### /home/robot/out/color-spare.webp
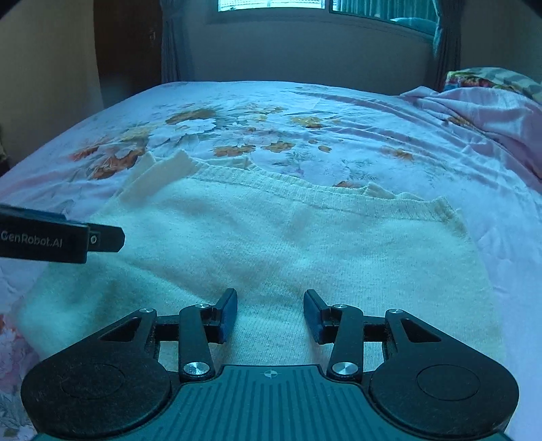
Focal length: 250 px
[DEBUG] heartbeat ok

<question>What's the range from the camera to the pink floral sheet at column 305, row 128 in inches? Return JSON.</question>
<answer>{"estimate_in": 17.4}</answer>
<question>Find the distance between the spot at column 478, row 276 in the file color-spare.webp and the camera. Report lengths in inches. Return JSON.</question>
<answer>{"estimate_in": 6.5}</answer>
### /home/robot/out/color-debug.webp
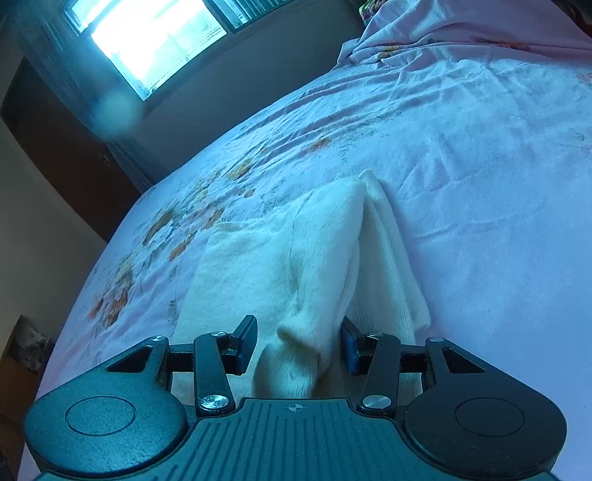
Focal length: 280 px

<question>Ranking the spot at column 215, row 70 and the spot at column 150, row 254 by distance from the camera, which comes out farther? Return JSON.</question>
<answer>{"estimate": "spot at column 215, row 70"}</answer>
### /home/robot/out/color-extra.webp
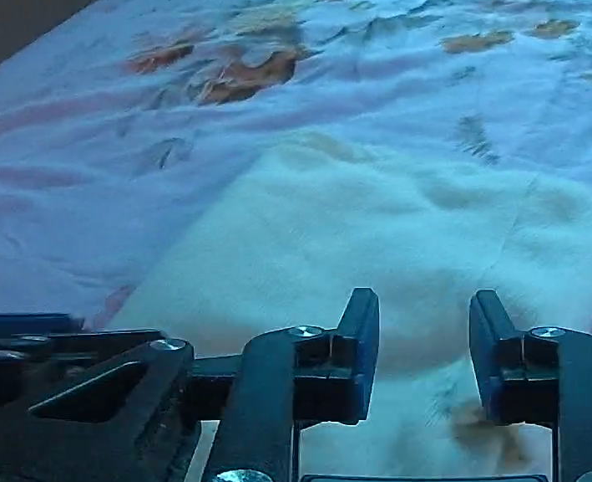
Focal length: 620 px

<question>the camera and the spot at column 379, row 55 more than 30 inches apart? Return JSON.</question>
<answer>{"estimate": false}</answer>
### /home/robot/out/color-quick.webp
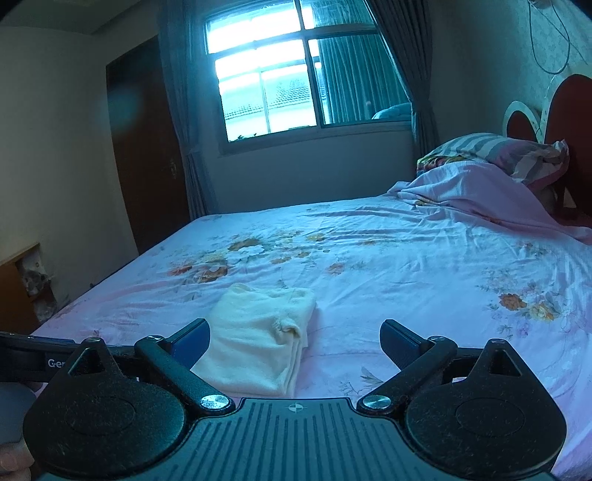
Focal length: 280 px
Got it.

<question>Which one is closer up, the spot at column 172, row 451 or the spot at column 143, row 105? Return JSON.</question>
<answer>{"estimate": "spot at column 172, row 451"}</answer>
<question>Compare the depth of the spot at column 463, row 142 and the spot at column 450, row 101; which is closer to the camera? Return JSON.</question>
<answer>{"estimate": "spot at column 463, row 142"}</answer>
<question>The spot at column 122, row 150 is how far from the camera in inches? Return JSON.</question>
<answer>{"estimate_in": 92.1}</answer>
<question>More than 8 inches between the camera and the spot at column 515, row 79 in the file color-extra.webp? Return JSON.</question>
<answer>{"estimate": true}</answer>
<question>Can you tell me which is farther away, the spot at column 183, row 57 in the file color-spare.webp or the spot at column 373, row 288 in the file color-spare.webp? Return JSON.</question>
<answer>{"estimate": "spot at column 183, row 57 in the file color-spare.webp"}</answer>
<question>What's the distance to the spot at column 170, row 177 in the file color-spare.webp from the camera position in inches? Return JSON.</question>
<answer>{"estimate_in": 11.0}</answer>
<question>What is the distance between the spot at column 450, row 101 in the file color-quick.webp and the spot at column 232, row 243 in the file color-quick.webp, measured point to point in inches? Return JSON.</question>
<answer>{"estimate_in": 78.4}</answer>
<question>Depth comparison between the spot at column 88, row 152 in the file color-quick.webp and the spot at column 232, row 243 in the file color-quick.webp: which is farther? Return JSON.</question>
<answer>{"estimate": "spot at column 88, row 152 in the file color-quick.webp"}</answer>
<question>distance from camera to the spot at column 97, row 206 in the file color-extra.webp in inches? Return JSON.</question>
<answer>{"estimate_in": 17.5}</answer>
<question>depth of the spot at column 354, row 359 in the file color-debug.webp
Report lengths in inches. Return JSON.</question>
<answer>{"estimate_in": 3.8}</answer>
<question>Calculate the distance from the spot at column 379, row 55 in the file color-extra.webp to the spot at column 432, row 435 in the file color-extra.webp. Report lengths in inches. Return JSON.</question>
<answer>{"estimate_in": 14.9}</answer>
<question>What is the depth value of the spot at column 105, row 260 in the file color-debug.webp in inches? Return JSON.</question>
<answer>{"estimate_in": 32.2}</answer>
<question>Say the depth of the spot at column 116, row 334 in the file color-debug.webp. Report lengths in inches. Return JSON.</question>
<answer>{"estimate_in": 15.0}</answer>
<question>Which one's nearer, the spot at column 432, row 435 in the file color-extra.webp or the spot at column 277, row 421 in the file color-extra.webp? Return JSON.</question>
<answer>{"estimate": "spot at column 277, row 421 in the file color-extra.webp"}</answer>
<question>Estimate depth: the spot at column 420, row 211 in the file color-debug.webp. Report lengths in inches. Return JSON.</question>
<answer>{"estimate_in": 7.9}</answer>
